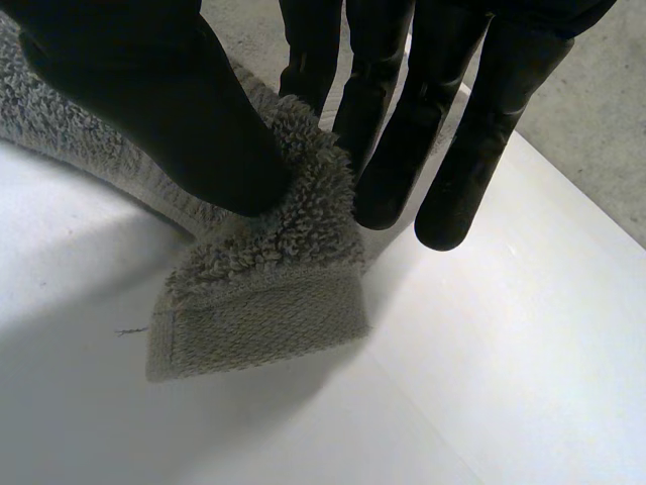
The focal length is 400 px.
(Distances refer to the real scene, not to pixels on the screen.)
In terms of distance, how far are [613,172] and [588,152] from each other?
0.041 metres

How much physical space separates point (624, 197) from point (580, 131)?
0.353ft

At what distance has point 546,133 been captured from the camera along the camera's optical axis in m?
0.566

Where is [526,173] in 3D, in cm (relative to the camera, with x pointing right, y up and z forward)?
(26.4, 8.4, 50.4)

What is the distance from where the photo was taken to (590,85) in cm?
51.9

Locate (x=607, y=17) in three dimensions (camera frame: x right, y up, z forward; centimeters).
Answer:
(35.7, 27.5, 48.9)

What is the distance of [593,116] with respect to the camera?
1.736 ft

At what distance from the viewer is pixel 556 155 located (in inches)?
22.33

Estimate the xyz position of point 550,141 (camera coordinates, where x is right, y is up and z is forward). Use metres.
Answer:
(0.332, 0.139, 0.566)

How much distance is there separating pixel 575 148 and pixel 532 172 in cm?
9.7

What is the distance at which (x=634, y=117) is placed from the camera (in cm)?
50.5

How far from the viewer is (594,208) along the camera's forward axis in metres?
0.533

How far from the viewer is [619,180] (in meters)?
0.536

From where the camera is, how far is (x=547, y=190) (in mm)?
503

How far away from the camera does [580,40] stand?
0.510 meters

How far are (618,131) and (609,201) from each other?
3.74 inches
